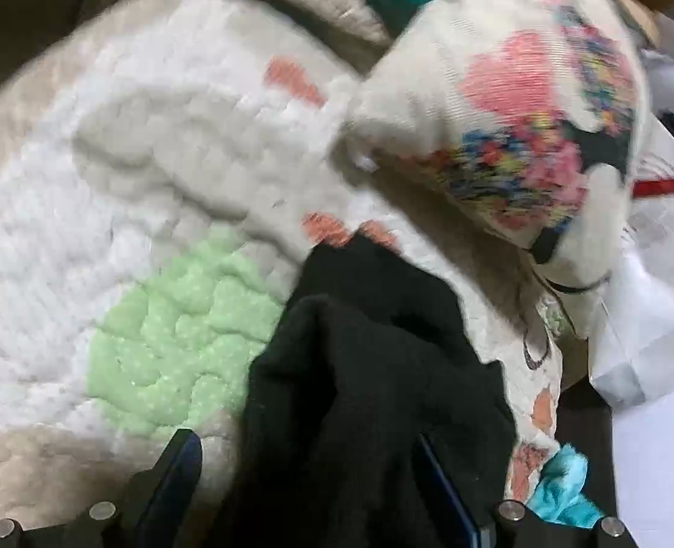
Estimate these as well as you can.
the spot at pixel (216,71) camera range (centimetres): 18
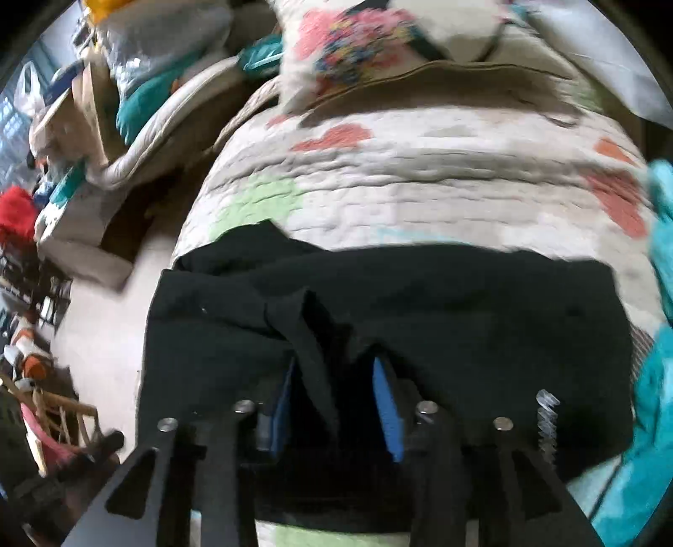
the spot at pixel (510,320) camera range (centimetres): 12
